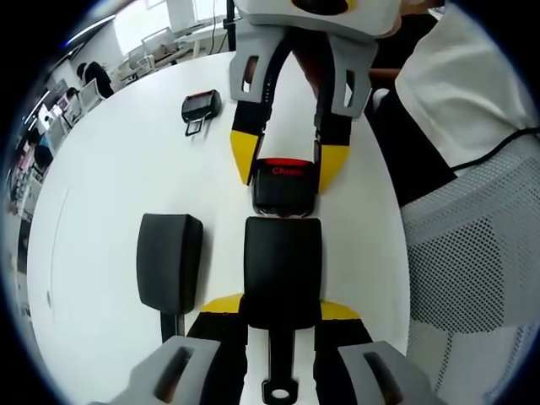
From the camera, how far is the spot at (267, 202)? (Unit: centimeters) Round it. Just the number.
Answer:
13
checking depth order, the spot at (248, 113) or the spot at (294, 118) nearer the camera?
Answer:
spot at (248, 113)
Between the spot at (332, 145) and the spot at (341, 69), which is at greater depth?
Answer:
spot at (332, 145)
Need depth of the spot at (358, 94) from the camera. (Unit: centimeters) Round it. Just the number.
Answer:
9
